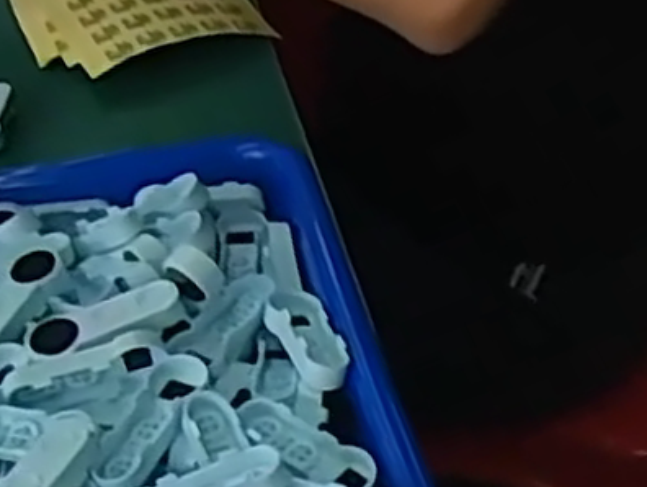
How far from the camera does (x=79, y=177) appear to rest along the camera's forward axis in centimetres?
43.6

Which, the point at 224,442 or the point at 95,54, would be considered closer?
the point at 224,442

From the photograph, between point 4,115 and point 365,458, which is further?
point 4,115

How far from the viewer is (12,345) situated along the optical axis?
364mm

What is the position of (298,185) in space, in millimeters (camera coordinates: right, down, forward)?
(-10, -22, 431)

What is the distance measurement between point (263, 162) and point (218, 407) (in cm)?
13.6

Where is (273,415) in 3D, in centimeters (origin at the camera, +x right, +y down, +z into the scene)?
(-1.5, 5.2, 34.1)

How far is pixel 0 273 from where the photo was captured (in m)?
0.402

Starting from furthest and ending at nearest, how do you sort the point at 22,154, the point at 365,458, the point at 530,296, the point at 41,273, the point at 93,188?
the point at 530,296
the point at 22,154
the point at 93,188
the point at 41,273
the point at 365,458

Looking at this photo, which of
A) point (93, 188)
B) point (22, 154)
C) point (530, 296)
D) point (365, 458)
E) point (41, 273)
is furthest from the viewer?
point (530, 296)

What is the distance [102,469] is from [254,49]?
284 mm

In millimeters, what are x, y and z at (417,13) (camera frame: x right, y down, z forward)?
(38, -94, 459)

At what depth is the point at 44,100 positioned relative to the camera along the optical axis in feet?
1.762

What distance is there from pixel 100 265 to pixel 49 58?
201mm

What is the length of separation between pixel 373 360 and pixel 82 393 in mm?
91

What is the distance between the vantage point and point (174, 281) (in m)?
0.367

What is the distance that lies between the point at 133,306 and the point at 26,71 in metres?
0.232

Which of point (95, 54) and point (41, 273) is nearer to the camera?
point (41, 273)

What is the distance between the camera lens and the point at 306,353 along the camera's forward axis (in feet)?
1.159

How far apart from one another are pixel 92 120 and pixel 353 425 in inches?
9.95

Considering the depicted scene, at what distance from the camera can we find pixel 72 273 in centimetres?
40.6

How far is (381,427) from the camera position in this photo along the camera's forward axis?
328 mm

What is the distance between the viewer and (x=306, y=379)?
13.81 inches
